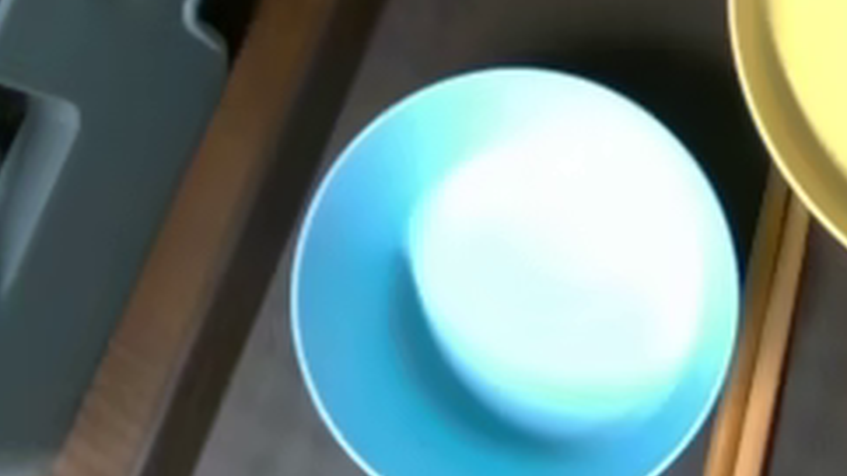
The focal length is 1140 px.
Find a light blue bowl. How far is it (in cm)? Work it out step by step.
Position in the image: (512, 386)
Edges: (354, 459), (673, 140)
Size in pixels = √((673 - 354)² + (459 - 140)²) = 451 px
True size ≈ 12.2 cm
Distance = focal length × true size / size in pixels = 1140 × 12.2 / 451 = 30.8 cm
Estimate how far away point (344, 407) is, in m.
0.31
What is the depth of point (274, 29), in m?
0.37
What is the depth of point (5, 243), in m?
0.32
